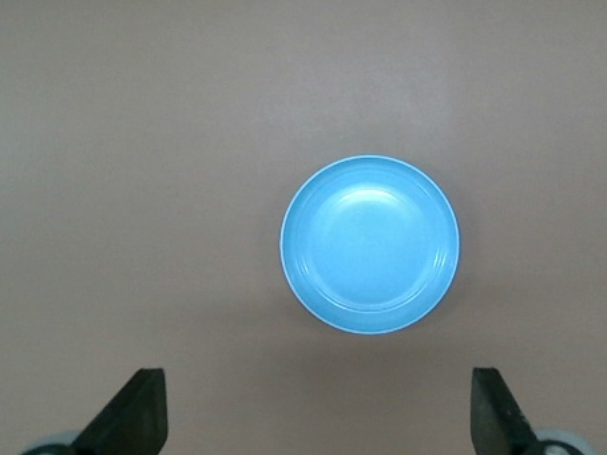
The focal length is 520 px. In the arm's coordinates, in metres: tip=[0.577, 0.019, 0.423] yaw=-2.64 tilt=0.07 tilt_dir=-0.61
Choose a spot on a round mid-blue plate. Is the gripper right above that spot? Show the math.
Round mid-blue plate: pixel (371, 230)
Spot straight below the gripper: (356, 227)
Gap right in the picture ≈ 0.017 m
Gap up in the picture ≈ -0.005 m
Picture right, in the arm's axes = (cos(yaw), sin(yaw)) = (cos(-2.64), sin(-2.64)) = (-0.877, -0.481)
Picture up, in the arm's axes = (-sin(yaw), cos(yaw)) = (0.481, -0.877)
Move = gap right × picture right + gap up × picture up = 0.017 × (-0.877, -0.481) + (-0.005) × (0.481, -0.877) = (-0.017, -0.004) m
New position = tip + move = (0.577, 0.019) + (-0.017, -0.004) = (0.560, 0.015) m
Length of the move = √((-0.017)² + (-0.004)²) = 0.017 m
Lined up (within 0.02 m)? 0.017 < 0.02, so yes
